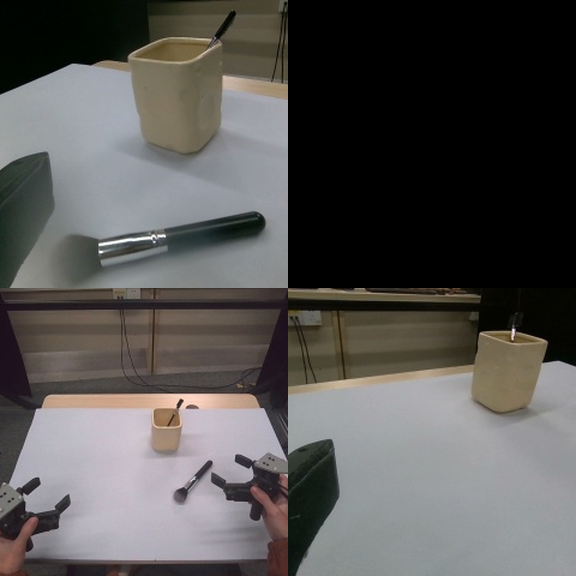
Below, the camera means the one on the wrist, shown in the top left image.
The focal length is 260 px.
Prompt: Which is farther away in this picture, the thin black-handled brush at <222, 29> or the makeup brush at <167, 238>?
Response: The thin black-handled brush.

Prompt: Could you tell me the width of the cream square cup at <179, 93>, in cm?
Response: Around 9.3 centimetres.

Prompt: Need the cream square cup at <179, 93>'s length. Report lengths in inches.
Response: Around 5.2 inches.

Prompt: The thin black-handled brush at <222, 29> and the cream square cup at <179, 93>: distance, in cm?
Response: Around 8.3 centimetres.

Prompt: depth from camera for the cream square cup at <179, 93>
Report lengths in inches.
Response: Around 9.7 inches.

